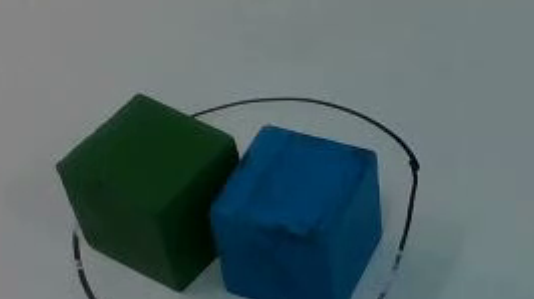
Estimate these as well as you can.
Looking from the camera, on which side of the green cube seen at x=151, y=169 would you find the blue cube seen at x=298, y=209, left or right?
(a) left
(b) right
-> b
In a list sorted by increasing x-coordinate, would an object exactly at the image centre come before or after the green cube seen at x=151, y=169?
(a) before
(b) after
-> b
